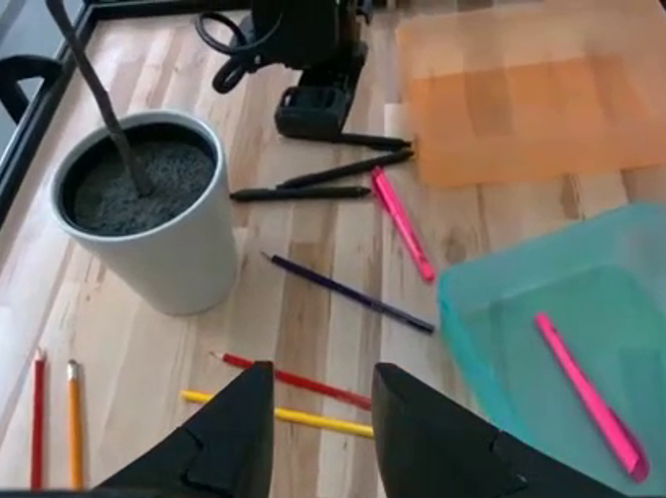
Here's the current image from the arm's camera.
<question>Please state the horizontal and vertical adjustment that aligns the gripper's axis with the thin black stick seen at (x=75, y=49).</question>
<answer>The alignment correction needed for the thin black stick seen at (x=75, y=49) in the gripper frame is 13.6 cm to the left and 8.8 cm up.</answer>
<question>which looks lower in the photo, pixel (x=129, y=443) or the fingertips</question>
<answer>Pixel (x=129, y=443) is lower in the photo.</answer>
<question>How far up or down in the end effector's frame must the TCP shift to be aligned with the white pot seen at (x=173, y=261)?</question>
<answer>The up/down offset of the white pot seen at (x=173, y=261) from the tool axis, in the gripper frame, is 5.3 cm down.</answer>
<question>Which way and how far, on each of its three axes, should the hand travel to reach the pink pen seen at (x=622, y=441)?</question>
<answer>22.8 cm to the right, 16.6 cm down and 21.5 cm forward to reach the pink pen seen at (x=622, y=441).</answer>
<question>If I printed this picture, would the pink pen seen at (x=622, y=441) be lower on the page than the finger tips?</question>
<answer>Yes.</answer>
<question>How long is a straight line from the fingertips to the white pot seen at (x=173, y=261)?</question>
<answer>30.2 cm away.</answer>
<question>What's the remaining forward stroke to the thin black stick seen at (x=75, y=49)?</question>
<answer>That'd be 24.8 cm.</answer>
